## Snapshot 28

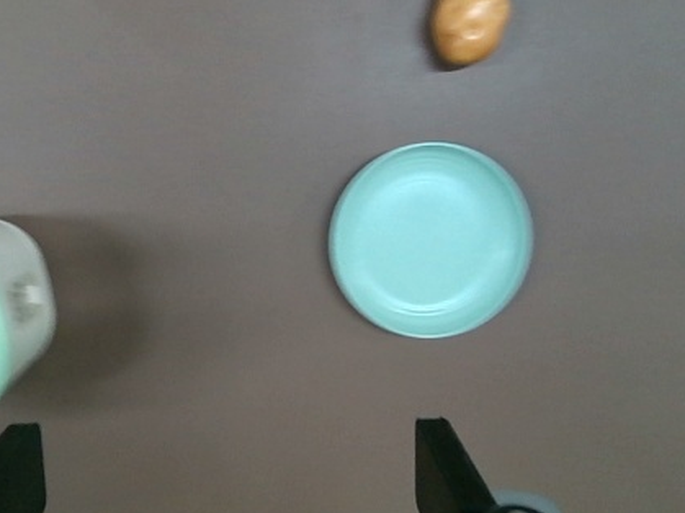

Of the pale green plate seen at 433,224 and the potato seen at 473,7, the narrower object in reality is the potato.
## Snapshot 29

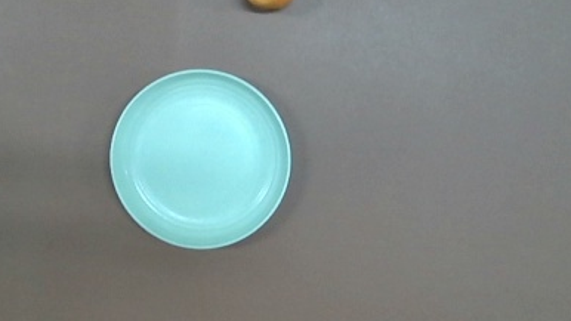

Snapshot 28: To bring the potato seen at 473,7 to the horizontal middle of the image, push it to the left.
